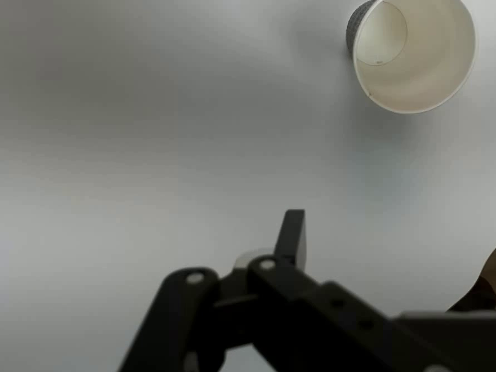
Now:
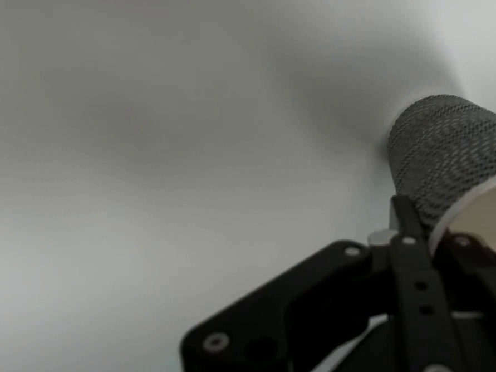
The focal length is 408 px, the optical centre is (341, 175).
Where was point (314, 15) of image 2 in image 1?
out of view
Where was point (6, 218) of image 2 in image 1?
[147, 146]
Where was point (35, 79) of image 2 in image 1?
[144, 46]
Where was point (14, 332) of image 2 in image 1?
[168, 232]
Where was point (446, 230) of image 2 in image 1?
on the gripper
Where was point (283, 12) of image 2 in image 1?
out of view
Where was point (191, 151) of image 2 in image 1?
[241, 66]
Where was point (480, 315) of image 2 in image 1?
on the gripper
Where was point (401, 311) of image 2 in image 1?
on the gripper
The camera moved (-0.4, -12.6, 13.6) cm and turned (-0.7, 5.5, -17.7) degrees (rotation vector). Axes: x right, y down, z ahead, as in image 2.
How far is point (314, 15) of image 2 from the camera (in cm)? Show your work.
In image 1: out of view, so can't triangulate
Depth by eye ≈ 22.2 cm
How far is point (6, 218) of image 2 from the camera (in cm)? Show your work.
In image 1: (147, 146)
Lens distortion: small
Without the rotation = (147, 146) rotated by (0.7, -5.5, 17.7) degrees = (117, 73)
Shift in y = 73 − 218 = -145 px
Pixels from centre = 73 − 175 = -102 px
Depth = (focal length × move down − pixels from centre × move ahead) / shift = (408 × (-12.6) − (-102) × 13.6) / (-145) = (-5140.8 − (-1387.2)) / (-145) = -3753.6 / (-145) = 25.9 cm
